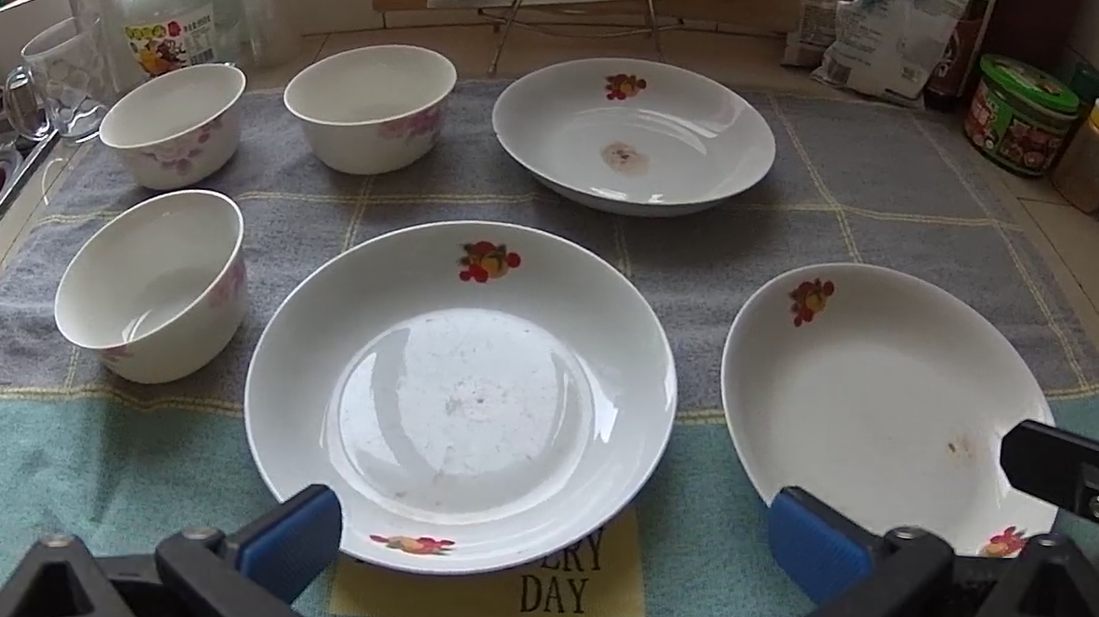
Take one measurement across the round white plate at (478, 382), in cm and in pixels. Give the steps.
Physical span ≈ 17.9 cm
Edge pixels: (245, 397), (676, 397)
Span in pixels = 676 − 245 = 431 px
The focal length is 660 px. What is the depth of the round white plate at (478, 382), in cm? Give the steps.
Distance from the camera = focal length × physical span ÷ span in pixels = 660 × 17.9 ÷ 431 = 27.4 cm
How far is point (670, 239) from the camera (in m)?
0.373
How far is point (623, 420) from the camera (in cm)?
27.4
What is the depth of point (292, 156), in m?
0.408
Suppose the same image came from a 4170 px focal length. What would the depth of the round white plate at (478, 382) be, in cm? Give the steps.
Distance from the camera = focal length × physical span ÷ span in pixels = 4170 × 17.9 ÷ 431 = 173.2 cm
